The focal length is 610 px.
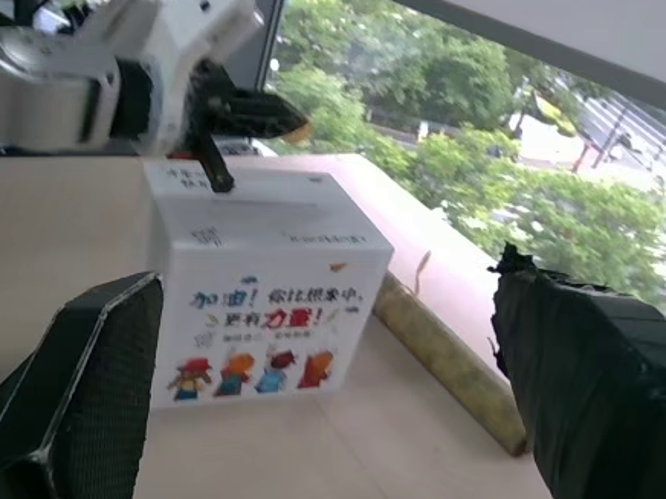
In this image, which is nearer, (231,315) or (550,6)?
(231,315)

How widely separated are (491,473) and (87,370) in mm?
505

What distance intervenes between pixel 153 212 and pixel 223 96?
0.381 ft

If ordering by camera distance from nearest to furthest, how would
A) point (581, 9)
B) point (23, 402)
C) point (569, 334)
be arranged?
point (23, 402), point (569, 334), point (581, 9)

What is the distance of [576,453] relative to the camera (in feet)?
0.26

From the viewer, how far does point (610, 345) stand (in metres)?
0.08

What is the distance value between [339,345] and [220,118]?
223 mm

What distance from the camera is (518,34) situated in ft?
2.31

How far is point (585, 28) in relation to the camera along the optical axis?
66.3 centimetres

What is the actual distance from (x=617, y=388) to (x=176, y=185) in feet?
1.45

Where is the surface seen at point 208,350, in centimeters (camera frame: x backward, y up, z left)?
(-47.3, -8.0, 10.1)

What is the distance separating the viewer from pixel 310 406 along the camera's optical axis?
51.8cm

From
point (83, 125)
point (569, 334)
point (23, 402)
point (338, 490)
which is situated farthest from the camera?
point (338, 490)

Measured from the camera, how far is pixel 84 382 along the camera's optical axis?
6.6cm

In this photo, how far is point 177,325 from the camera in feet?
1.48

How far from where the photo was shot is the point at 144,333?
92mm

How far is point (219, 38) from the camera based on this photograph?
363mm

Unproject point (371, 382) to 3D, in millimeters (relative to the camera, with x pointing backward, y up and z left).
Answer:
(-570, -123, -35)

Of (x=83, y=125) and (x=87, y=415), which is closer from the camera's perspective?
(x=87, y=415)

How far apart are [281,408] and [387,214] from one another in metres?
0.41

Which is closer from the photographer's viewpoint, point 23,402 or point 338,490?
point 23,402

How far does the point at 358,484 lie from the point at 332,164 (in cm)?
60.0

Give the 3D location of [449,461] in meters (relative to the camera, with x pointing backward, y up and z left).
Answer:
(-0.513, -0.177, -0.096)
